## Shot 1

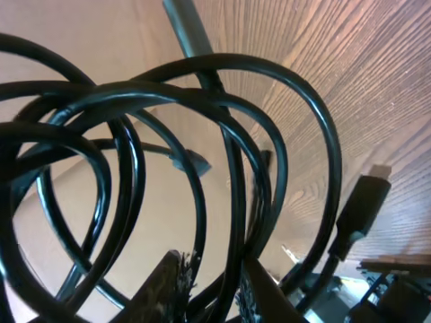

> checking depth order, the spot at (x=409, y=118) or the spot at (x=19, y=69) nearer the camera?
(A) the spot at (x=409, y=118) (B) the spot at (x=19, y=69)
(A)
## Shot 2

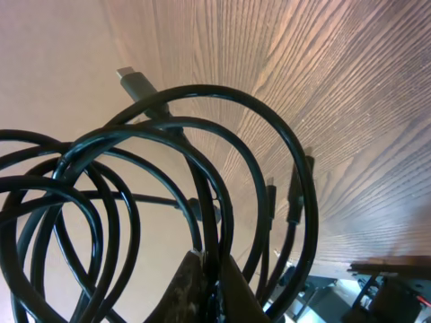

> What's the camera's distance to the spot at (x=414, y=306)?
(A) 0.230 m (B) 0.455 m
(B)
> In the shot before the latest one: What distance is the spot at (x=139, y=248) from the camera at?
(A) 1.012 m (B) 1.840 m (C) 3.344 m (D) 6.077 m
(A)
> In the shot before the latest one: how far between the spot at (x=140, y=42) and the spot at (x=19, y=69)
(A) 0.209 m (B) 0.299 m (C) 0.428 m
(B)
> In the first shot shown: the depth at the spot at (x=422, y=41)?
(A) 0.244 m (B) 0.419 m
(A)
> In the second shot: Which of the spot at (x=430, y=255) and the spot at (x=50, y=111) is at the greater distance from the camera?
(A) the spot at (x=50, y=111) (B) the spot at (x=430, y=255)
(A)
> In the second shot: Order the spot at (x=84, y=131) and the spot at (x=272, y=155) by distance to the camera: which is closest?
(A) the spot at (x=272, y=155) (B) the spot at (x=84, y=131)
(A)
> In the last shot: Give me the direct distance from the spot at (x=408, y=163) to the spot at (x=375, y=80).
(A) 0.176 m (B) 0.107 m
(B)
